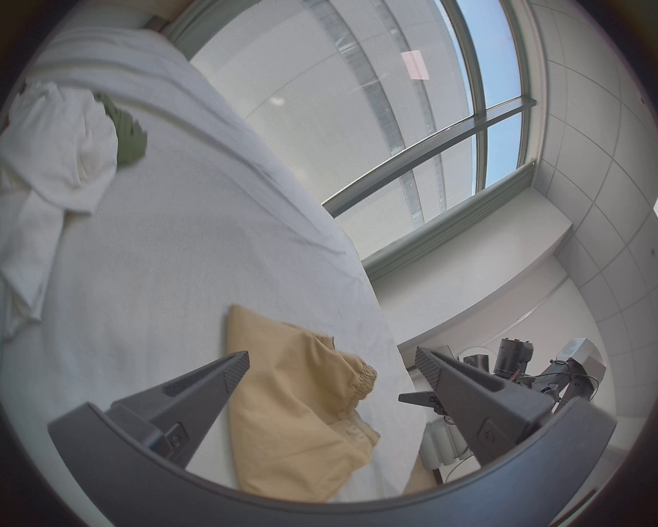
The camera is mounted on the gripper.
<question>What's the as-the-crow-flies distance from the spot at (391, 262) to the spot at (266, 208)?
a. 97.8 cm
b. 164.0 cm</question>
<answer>b</answer>
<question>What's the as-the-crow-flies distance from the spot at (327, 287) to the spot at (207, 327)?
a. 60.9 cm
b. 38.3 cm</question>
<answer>b</answer>
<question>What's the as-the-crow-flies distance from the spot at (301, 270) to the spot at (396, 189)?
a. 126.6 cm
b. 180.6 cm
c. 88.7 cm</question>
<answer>a</answer>
